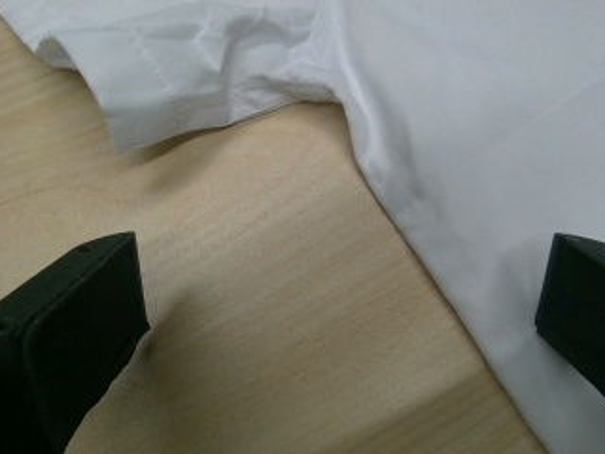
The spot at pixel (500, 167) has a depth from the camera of 11.0 centimeters.
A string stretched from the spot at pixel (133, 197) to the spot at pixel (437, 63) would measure 9.7 centimeters.
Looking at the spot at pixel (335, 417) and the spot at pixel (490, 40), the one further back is the spot at pixel (490, 40).
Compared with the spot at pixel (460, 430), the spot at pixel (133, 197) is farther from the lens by 2.5 centimeters.
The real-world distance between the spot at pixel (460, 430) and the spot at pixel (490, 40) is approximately 11.1 centimeters.
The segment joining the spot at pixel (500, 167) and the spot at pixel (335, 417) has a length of 7.7 centimeters.
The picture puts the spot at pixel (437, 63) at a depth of 12.3 centimeters.
